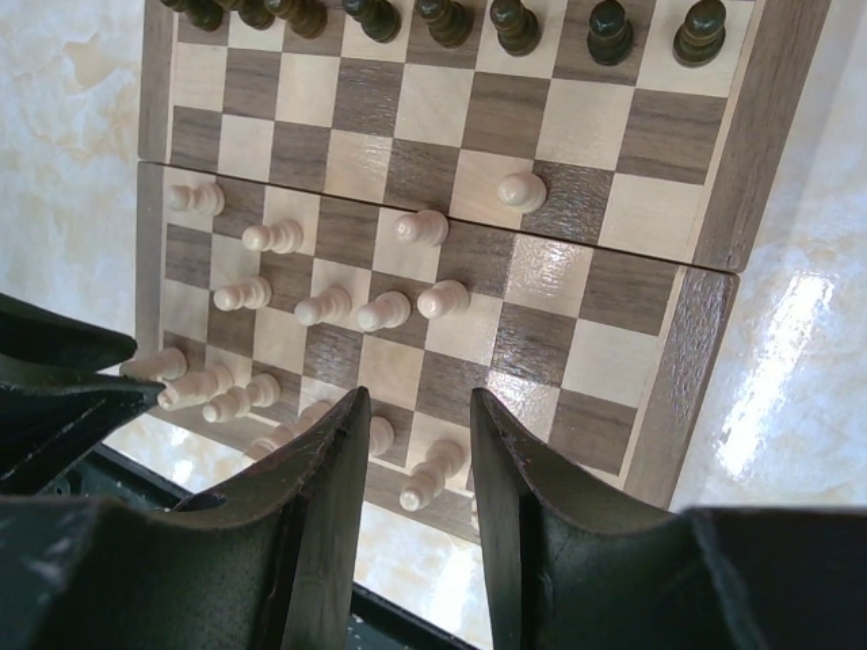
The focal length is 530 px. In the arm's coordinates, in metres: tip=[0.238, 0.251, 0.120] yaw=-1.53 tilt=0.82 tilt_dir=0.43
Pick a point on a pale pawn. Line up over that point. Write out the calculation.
Pale pawn: at (447, 298)
Going straight down, the gripper lands at: (494, 354)
Gap right in the picture ~ -0.014 m
Gap up in the picture ~ 0.025 m
Picture right, in the arm's axes = (cos(yaw), sin(yaw)) = (cos(-1.53), sin(-1.53)) = (0.041, -0.999)
Picture up, in the arm's axes = (-sin(yaw), cos(yaw)) = (0.999, 0.041)
Move = gap right * picture right + gap up * picture up = -0.014 * (0.041, -0.999) + 0.025 * (0.999, 0.041) = (0.024, 0.015) m
Target = tip + move = (0.238, 0.251) + (0.024, 0.015) = (0.262, 0.266) m
Distance to move = sqrt(0.024**2 + 0.015**2) = 0.028 m
Lined up before the move (within 0.02 m)? 0.028 >= 0.02, so no
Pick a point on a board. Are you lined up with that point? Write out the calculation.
Board: at (594, 341)
Going straight down, the gripper lands at: (494, 354)
Gap right in the picture ~ 0.040 m
Gap up in the picture ~ 0.008 m
Picture right, in the arm's axes = (cos(yaw), sin(yaw)) = (cos(-1.53), sin(-1.53)) = (0.041, -0.999)
Picture up, in the arm's axes = (-sin(yaw), cos(yaw)) = (0.999, 0.041)
Move = gap right * picture right + gap up * picture up = 0.040 * (0.041, -0.999) + 0.008 * (0.999, 0.041) = (0.010, -0.040) m
Target = tip + move = (0.238, 0.251) + (0.010, -0.040) = (0.248, 0.211) m
Distance to move = sqrt(0.010**2 + (-0.040)**2) = 0.041 m
Lined up (within 0.02 m)? 0.041 >= 0.02, so no
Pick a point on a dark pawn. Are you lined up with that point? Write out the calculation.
Dark pawn: at (699, 39)
Going straight down, the gripper lands at: (494, 354)
Gap right in the picture ~ 0.069 m
Gap up in the picture ~ 0.107 m
Picture right, in the arm's axes = (cos(yaw), sin(yaw)) = (cos(-1.53), sin(-1.53)) = (0.041, -0.999)
Picture up, in the arm's axes = (-sin(yaw), cos(yaw)) = (0.999, 0.041)
Move = gap right * picture right + gap up * picture up = 0.069 * (0.041, -0.999) + 0.107 * (0.999, 0.041) = (0.110, -0.065) m
Target = tip + move = (0.238, 0.251) + (0.110, -0.065) = (0.348, 0.186) m
Distance to move = sqrt(0.110**2 + (-0.065)**2) = 0.128 m
Lined up (within 0.02 m)? 0.128 >= 0.02, so no
